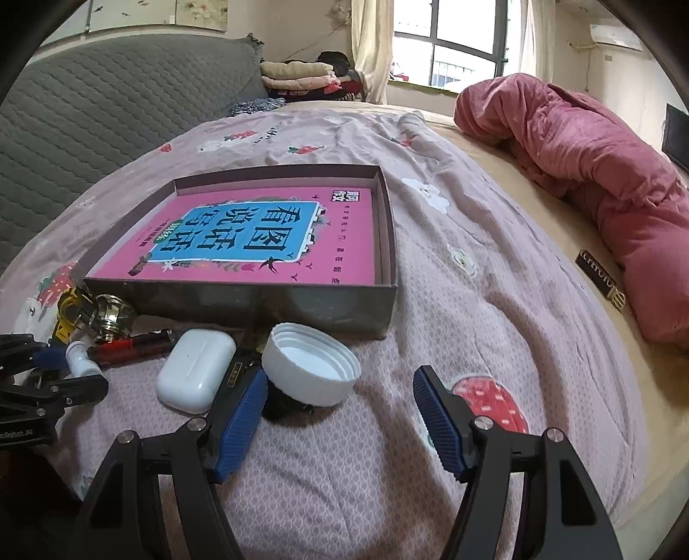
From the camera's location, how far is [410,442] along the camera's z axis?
11.4 cm

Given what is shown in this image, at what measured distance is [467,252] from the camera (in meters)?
0.235

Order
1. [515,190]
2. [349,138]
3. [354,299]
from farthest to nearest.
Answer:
[349,138], [515,190], [354,299]

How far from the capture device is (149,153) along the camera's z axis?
54.6 centimetres

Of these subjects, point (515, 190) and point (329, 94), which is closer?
point (515, 190)

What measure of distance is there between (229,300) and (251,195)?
0.689ft

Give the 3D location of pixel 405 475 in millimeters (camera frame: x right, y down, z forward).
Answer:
(30, 83, 105)

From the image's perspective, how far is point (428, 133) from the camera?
509 mm

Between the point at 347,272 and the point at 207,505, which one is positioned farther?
the point at 347,272

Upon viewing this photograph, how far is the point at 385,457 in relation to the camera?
0.113m

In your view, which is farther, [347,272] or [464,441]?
[347,272]

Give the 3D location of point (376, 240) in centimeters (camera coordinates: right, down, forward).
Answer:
(2.9, -5.2, 21.8)

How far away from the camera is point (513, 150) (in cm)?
61.7

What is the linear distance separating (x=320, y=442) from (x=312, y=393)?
0.028m

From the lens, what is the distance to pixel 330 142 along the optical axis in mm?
487

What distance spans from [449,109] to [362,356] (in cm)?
305.2

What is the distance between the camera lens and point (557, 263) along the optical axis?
9.07 inches

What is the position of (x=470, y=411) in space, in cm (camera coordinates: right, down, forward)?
(4.5, 3.8, 8.0)

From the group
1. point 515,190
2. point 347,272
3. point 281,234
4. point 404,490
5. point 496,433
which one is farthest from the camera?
point 515,190

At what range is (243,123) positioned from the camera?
0.689 m

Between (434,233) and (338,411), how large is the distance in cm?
18.5

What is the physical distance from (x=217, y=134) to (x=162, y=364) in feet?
2.512

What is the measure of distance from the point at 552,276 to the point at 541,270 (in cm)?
1.8
